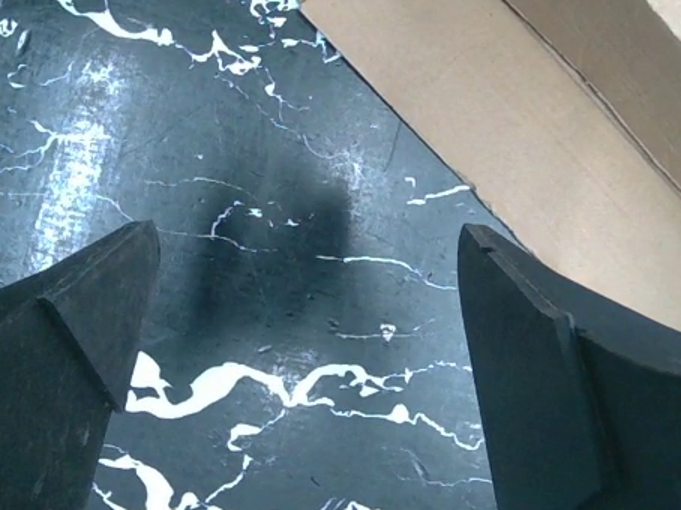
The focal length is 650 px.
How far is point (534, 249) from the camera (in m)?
0.250
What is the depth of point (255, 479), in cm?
23.7
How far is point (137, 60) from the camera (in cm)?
22.7
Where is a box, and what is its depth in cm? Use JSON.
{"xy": [651, 18], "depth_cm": 19.0}
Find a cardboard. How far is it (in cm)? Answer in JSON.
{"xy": [483, 90], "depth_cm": 24.5}
